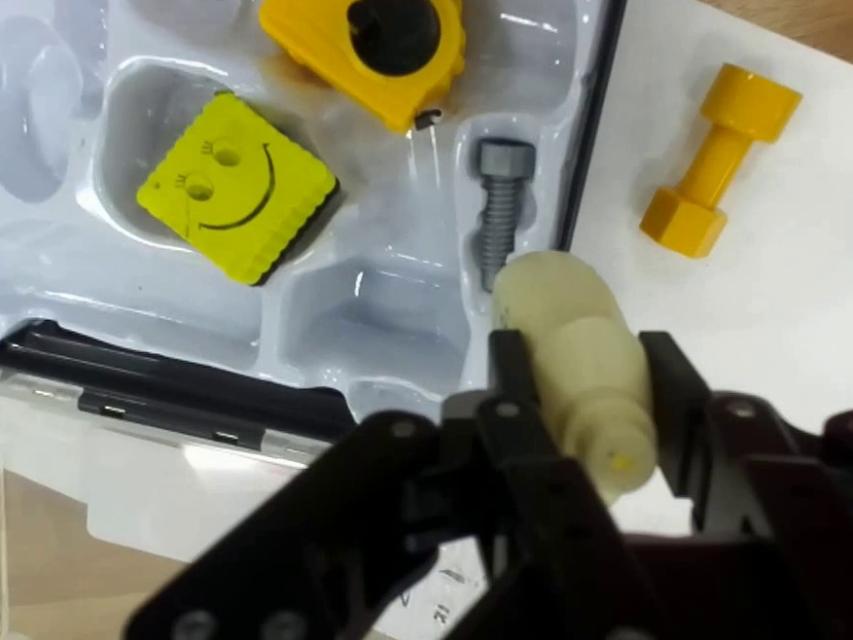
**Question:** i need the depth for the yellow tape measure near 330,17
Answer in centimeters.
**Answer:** around 23.6 centimeters

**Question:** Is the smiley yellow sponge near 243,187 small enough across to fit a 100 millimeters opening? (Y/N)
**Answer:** Y

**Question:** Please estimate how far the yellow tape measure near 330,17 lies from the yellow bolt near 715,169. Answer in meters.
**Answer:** around 0.146 meters

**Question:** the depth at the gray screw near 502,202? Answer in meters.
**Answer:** around 0.242 meters

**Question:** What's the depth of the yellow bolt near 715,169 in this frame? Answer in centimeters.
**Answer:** around 26.1 centimeters

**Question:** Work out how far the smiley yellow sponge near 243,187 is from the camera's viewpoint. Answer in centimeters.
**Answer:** around 24.2 centimeters

